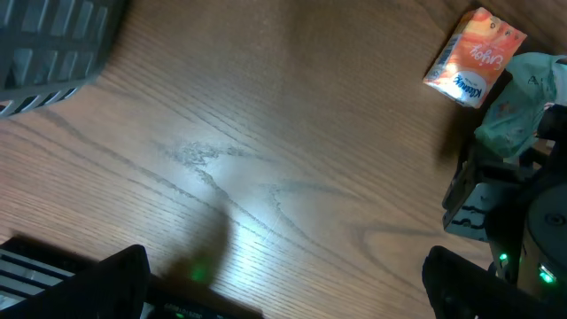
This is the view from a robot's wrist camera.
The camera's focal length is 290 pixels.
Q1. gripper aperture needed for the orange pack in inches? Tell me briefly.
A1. Maybe 2.1 in.

